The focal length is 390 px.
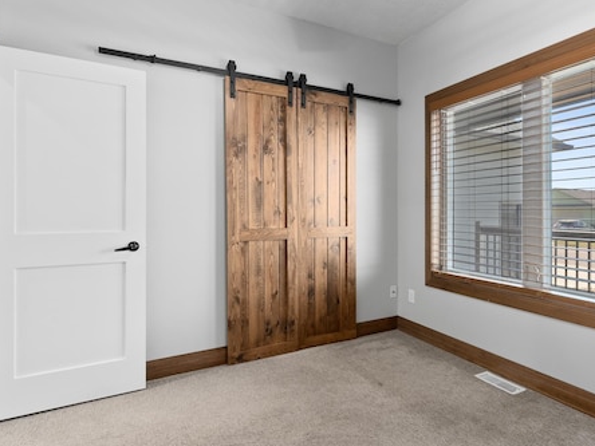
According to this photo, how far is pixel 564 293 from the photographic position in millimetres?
2335

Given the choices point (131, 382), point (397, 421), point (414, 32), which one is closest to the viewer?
point (397, 421)

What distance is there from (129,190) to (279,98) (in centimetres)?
137

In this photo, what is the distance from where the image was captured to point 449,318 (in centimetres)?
317

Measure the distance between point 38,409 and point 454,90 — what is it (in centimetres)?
354

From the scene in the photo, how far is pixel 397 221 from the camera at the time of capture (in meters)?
3.78

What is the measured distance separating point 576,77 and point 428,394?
216 centimetres

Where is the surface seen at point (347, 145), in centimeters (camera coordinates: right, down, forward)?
(46, -71, 349)

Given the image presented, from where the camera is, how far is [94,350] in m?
2.57

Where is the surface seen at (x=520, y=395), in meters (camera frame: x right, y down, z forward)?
(1.41, 1.08, 2.41)

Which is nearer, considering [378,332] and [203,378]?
[203,378]

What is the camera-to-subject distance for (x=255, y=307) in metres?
3.18

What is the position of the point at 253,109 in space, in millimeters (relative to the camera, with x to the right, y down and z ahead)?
(-335, -904, 3100)

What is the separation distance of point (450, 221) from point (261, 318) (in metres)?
1.76

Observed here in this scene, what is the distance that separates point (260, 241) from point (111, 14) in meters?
1.89

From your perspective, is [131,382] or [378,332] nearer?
[131,382]

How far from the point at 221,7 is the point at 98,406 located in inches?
112

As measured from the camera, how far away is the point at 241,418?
2.29m

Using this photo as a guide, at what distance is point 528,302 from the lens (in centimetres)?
251

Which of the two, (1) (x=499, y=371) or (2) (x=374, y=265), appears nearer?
(1) (x=499, y=371)

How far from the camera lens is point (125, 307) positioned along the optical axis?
2628mm

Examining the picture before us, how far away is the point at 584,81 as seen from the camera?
218cm

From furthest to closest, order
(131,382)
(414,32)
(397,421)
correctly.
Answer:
(414,32)
(131,382)
(397,421)
